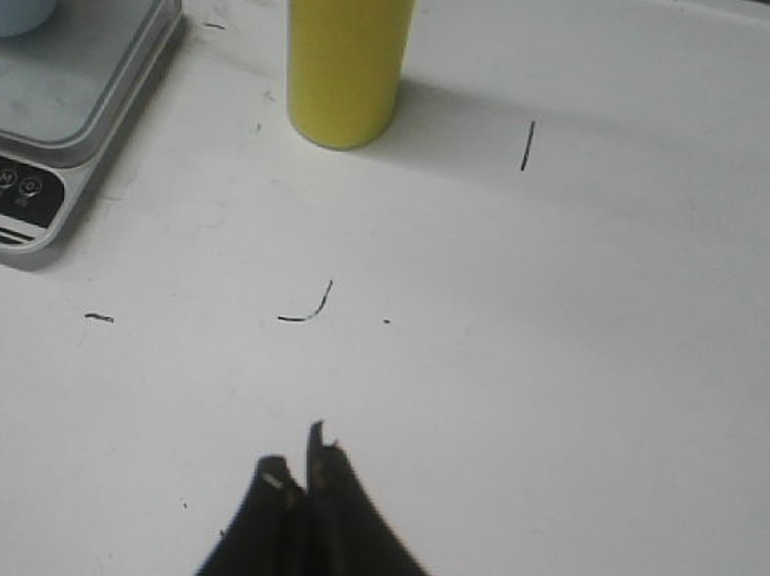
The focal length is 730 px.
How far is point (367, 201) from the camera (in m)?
0.411
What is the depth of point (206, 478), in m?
0.340
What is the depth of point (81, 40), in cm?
41.2
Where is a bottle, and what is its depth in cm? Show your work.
Pixel: (347, 52)
Edges: (288, 58), (402, 60)
Apparent size = sqrt((402 - 288)^2 + (60 - 58)^2) = 114 px
True size ≈ 6.1 cm
Distance from the camera = focal length * true size / apparent size = 730 * 6.1 / 114 = 39.1 cm
